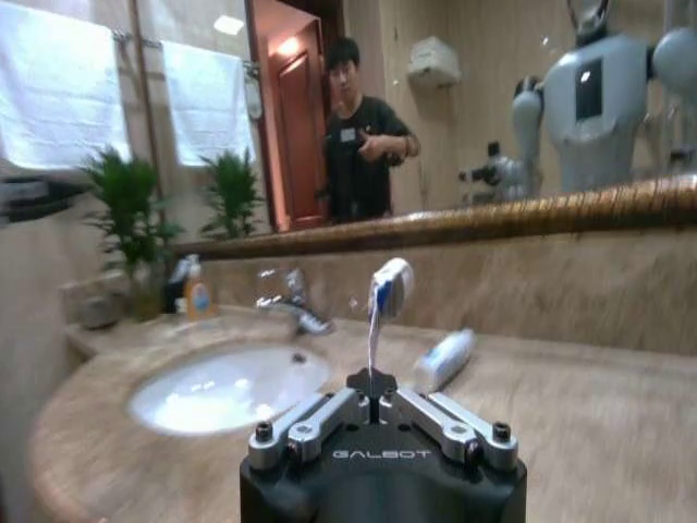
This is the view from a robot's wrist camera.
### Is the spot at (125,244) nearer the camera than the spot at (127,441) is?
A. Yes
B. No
B

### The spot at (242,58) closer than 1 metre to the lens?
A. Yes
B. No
B

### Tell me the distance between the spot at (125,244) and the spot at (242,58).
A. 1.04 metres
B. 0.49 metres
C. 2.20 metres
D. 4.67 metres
A

